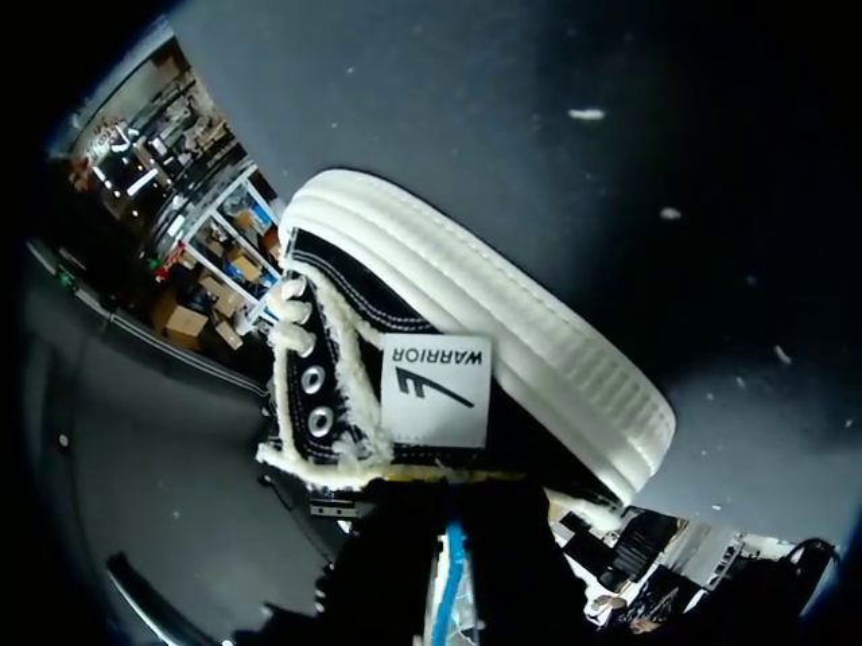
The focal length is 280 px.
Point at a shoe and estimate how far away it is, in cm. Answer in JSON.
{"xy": [375, 263], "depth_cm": 10.0}
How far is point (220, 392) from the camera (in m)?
3.006
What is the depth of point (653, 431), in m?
0.075
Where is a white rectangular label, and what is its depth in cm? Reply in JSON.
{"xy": [435, 380], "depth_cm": 8.8}
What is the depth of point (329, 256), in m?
0.110
